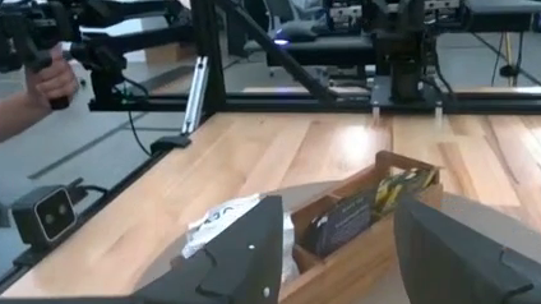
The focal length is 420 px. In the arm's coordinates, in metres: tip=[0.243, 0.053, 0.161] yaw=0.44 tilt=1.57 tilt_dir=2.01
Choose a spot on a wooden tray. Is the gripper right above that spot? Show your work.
Wooden tray: at (337, 279)
Going straight down, the gripper lands: below the picture
Error right in the picture ~ 0.008 m
Error up in the picture ~ 0.153 m
Picture right, in the arm's axes = (cos(yaw), sin(yaw)) = (cos(0.44), sin(0.44)) = (0.905, 0.426)
Picture up, in the arm's axes = (-sin(yaw), cos(yaw)) = (-0.426, 0.905)
Move = error right * picture right + error up * picture up = 0.008 * (0.905, 0.426) + 0.153 * (-0.426, 0.905) = (-0.058, 0.142) m
Target = tip + move = (0.243, 0.053) + (-0.058, 0.142) = (0.185, 0.195) m
Length of the move = sqrt((-0.058)**2 + 0.142**2) = 0.153 m
Lined up (within 0.02 m)? 0.153 >= 0.02, so no
